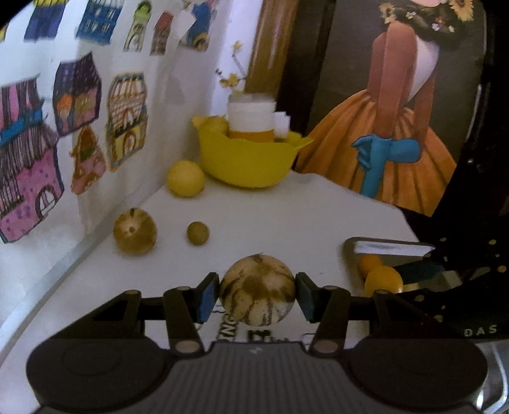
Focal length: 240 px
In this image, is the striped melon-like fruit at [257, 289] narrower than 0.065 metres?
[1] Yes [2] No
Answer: [1]
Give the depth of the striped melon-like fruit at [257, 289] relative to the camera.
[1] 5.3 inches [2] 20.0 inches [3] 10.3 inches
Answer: [1]
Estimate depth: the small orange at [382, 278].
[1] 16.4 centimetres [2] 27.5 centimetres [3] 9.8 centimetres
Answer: [1]
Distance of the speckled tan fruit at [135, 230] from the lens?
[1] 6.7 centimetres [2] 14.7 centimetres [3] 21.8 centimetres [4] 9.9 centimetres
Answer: [3]
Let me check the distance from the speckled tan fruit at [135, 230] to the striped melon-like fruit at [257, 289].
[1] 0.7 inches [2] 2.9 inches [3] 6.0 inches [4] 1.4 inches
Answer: [3]
